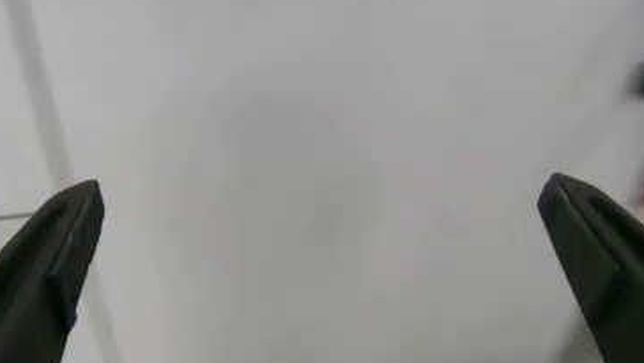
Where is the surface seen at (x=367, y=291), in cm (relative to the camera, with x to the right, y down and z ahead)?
(3.0, 7.4, 38.1)

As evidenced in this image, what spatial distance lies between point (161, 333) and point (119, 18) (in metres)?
0.20

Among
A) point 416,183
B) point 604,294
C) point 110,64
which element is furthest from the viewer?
point 416,183

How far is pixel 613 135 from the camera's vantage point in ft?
1.17

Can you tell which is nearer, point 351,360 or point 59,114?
point 59,114

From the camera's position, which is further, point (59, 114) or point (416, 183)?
point (416, 183)

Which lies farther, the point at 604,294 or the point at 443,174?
the point at 443,174

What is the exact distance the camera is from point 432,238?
0.37 meters

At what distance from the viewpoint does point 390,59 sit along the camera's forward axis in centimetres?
28.8

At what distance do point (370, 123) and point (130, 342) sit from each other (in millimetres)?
204

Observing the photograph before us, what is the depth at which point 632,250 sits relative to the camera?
107mm

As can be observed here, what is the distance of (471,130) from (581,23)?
2.85 inches

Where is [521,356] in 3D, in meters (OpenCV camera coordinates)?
(0.162, 0.144, 0.470)

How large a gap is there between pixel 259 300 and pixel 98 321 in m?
0.10

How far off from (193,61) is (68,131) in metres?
0.07

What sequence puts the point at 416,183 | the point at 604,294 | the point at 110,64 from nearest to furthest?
1. the point at 604,294
2. the point at 110,64
3. the point at 416,183

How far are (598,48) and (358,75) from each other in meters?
0.13

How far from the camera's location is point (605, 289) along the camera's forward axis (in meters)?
0.11

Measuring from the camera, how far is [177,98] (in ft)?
0.89

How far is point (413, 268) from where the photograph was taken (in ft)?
1.24

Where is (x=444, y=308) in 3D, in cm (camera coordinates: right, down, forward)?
(8.7, 9.2, 41.0)

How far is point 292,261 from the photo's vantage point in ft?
1.14

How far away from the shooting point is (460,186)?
0.35 meters
